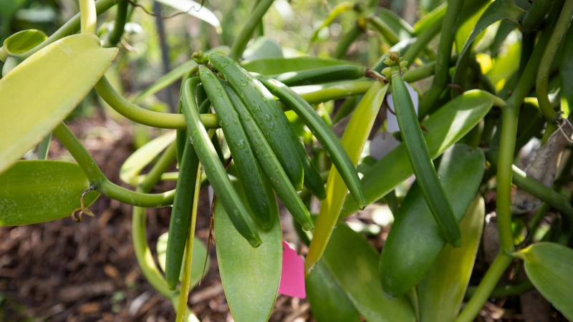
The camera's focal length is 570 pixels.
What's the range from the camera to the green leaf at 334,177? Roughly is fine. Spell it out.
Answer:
Forty-eight centimetres.
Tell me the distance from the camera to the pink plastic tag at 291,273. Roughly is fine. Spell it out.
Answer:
Forty-eight centimetres.
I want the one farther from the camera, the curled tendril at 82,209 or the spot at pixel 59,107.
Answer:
The curled tendril at 82,209.
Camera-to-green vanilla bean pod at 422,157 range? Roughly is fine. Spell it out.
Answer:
Forty-three centimetres.
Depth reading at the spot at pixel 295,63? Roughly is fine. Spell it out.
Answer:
Sixty centimetres.
